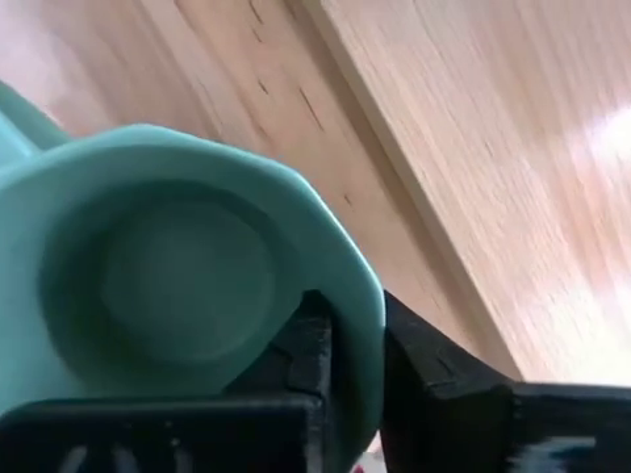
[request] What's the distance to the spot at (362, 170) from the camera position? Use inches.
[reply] 7.2
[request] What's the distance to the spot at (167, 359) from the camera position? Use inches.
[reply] 5.1
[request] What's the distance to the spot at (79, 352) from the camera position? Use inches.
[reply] 4.3
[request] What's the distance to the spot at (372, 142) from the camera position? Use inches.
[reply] 7.2
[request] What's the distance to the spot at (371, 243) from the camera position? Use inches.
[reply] 7.4
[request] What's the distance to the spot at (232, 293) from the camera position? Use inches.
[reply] 5.2
